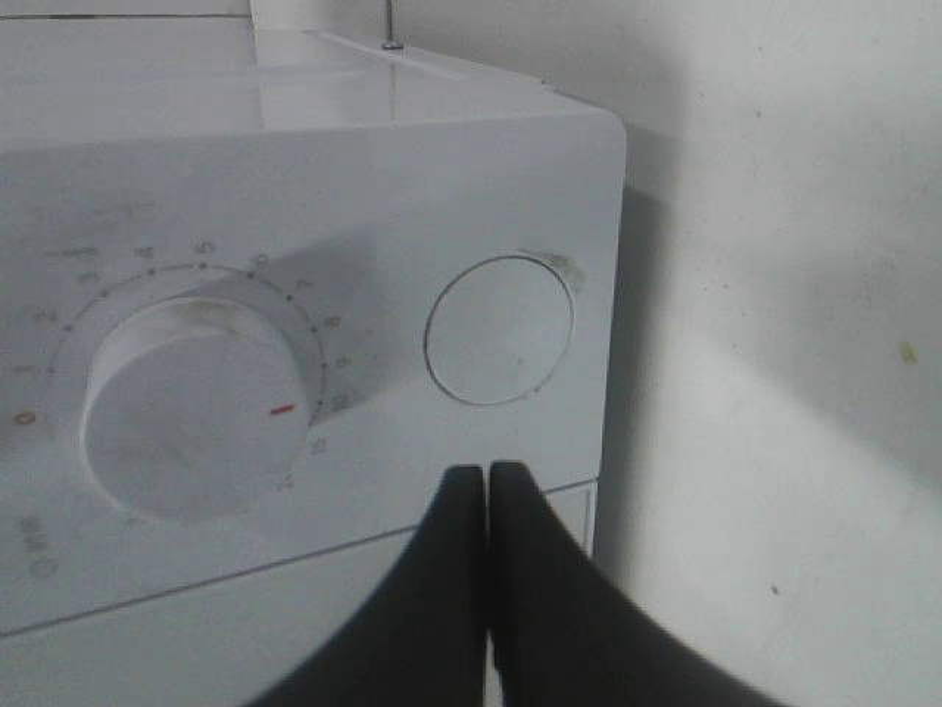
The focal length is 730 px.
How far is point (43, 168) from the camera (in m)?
0.116
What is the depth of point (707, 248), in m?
0.156
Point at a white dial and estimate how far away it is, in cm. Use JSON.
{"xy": [195, 416], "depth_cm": 12.3}
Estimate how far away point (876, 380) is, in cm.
11.9
